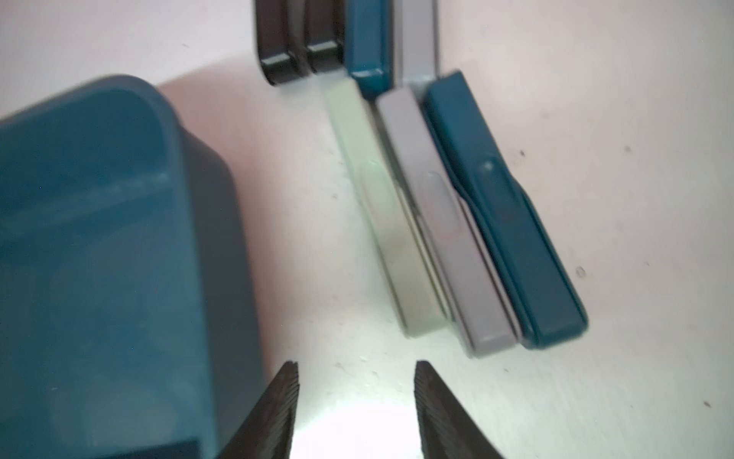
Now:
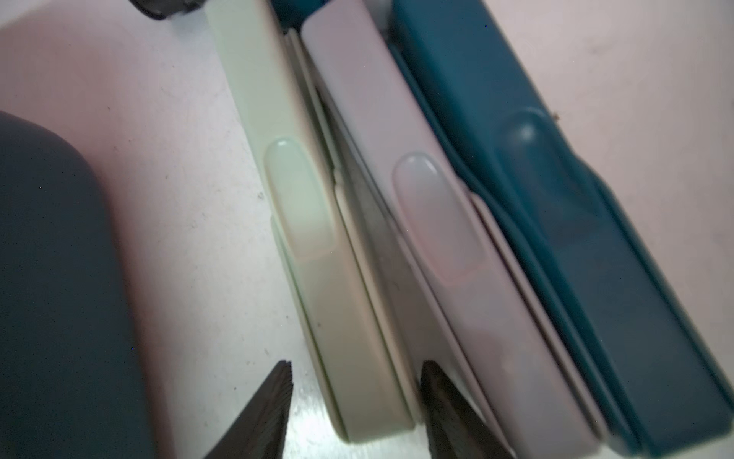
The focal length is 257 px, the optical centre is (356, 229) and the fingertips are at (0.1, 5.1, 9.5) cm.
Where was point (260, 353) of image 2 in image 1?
[330, 298]
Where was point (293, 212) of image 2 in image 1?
[374, 200]
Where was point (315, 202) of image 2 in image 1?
[387, 195]
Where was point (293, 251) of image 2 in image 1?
[375, 221]
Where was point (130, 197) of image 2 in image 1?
[247, 195]
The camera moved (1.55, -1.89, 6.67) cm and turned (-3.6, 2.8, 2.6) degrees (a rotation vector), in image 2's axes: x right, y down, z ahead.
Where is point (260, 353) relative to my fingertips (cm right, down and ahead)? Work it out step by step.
Match in image 1: (330, 298)
Lens distortion: small
Without the rotation = (330, 298) rotated by (3.6, -2.8, -2.6) degrees = (320, 283)
Shift in y = 283 - 353 = -70 px
Pixels from centre = 283 - 229 = 54 px
Depth = (focal length · move down - pixels from centre · move ahead) / shift = (257 · (-1.89) - 54 · 6.67) / (-70) = (-485.73 - 360.18) / (-70) = -845.91 / (-70) = 12.1 cm
Right of the camera ≈ -4.5 cm
Down from the camera ≈ 5.4 cm
Offset = (right, down, depth) - fingertips = (-4.5, 5.4, 12.1) - (0.1, 5.1, 9.5) = (-4.6, 0.3, 2.6) cm
Between the fingers? no
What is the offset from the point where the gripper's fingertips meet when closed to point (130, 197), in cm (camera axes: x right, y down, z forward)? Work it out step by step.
Match in image 1: (247, 195)
Lens distortion: small
Without the rotation = (247, 195) rotated by (3.6, -2.8, -2.6) degrees = (229, 183)
Shift in x = 229 - 130 = 99 px
Pixels from centre = 229 - 356 = -127 px
Depth = (focal length · move right - pixels from centre · move ahead) / shift = (257 · 1.55 - (-127) · 6.67) / 99 = (398.35 - (-847.09)) / 99 = 1245.44 / 99 = 12.6 cm
Right of the camera ≈ -11.1 cm
Down from the camera ≈ -1.4 cm
Offset = (right, down, depth) - fingertips = (-11.1, -1.4, 12.6) - (0.1, 5.1, 9.5) = (-11.2, -6.5, 3.1) cm
Between the fingers? no
